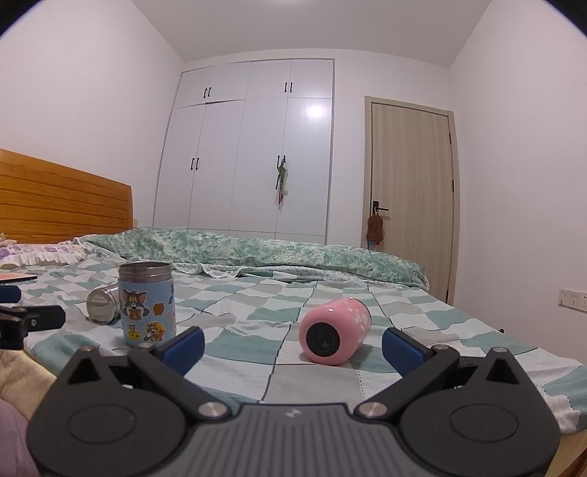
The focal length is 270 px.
depth from camera for point x=374, y=68
=> Its depth is about 2.18 m.
Please compute the straight-line distance between point x=64, y=228 and point x=461, y=343.
=> About 2.02 m.
Work out how far point x=341, y=35 is from the camera's viewpoint.
=> About 2.00 m from the camera.
distance camera point x=64, y=228
=> It's roughly 1.28 m from the lens.
What distance separates point x=461, y=343 from the camera?
=> Depth: 0.37 m.
Which is closest to the camera between point x=134, y=370 and point x=345, y=151?
=> That would be point x=134, y=370.
